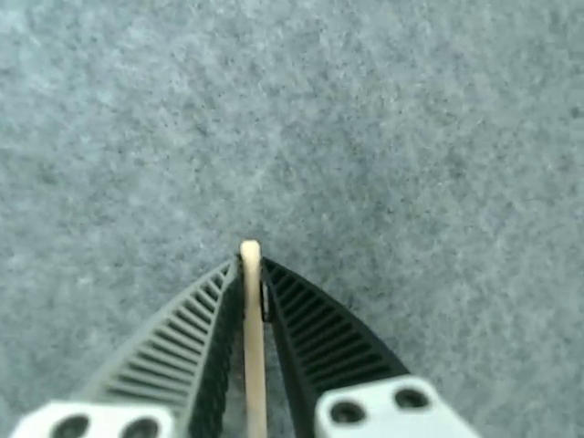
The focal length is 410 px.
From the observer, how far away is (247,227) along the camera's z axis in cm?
11.5

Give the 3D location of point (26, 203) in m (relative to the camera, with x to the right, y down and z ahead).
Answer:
(-0.059, -0.003, 0.096)

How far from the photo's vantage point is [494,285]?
14.7 centimetres

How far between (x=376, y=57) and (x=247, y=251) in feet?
0.23

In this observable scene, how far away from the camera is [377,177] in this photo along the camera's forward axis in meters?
0.13

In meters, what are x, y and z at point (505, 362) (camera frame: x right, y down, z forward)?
(0.083, 0.055, 0.156)

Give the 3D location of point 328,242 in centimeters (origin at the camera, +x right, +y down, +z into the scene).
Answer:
(1.4, 0.8, 12.4)

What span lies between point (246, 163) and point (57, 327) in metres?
0.06

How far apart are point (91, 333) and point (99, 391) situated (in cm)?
3.2

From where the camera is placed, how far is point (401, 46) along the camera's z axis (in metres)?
0.13

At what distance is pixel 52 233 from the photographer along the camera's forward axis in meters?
0.10

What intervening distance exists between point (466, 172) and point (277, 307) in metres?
0.08

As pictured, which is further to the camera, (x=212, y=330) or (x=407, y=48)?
(x=407, y=48)

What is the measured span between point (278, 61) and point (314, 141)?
0.02 meters

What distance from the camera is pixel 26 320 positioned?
0.10 metres

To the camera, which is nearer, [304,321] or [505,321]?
[304,321]

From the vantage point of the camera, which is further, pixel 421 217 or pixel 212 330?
pixel 421 217

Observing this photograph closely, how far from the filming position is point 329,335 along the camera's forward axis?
0.09 m

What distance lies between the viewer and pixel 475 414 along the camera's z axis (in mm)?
157

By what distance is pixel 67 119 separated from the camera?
9.8 cm

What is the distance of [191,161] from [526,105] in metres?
0.12
